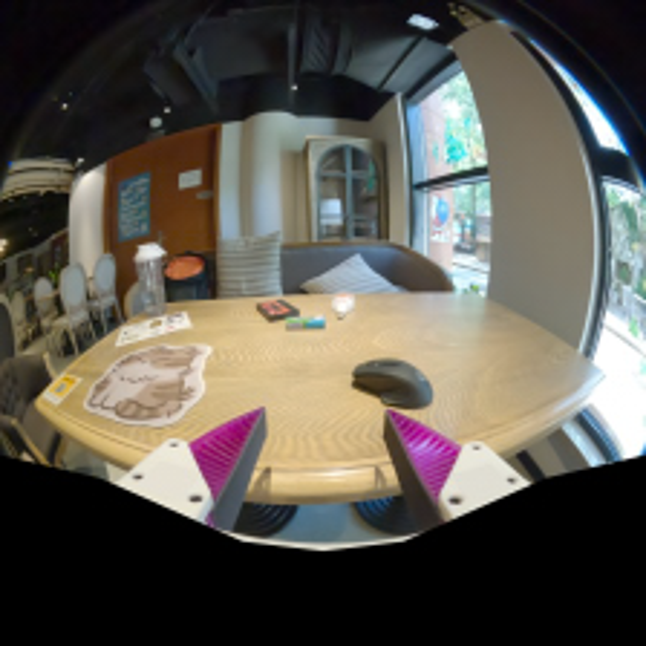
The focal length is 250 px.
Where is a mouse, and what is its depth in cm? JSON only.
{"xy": [399, 385], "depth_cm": 29.7}
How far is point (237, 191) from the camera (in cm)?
251.5
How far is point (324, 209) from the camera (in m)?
2.385
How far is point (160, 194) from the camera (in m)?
2.367
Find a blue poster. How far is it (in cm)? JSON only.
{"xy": [136, 191], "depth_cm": 225.0}
